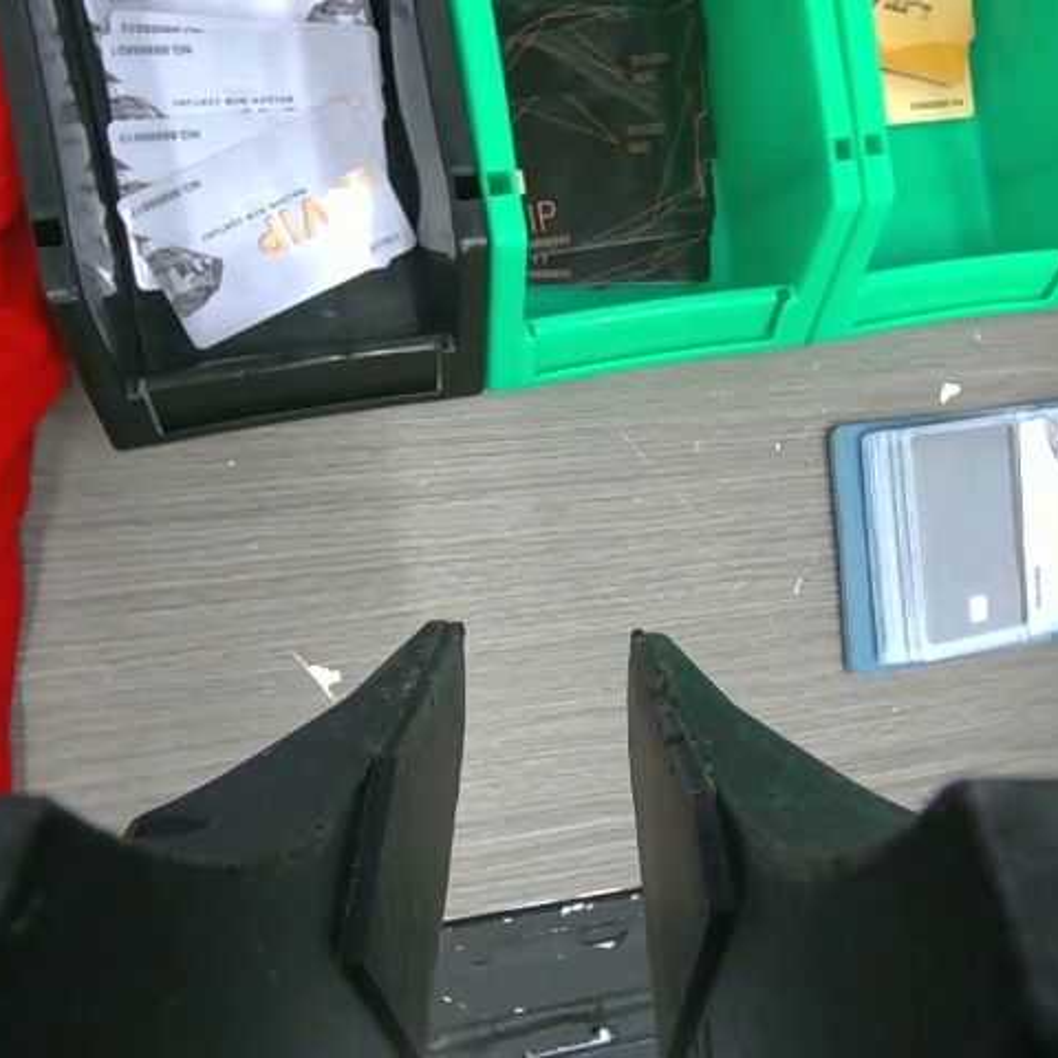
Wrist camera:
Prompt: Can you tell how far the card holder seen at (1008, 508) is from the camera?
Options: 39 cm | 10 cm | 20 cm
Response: 39 cm

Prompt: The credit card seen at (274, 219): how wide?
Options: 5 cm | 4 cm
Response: 5 cm

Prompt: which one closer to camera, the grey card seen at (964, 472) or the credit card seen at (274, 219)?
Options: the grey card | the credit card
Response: the credit card

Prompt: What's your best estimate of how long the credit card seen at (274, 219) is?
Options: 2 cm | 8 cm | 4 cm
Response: 8 cm

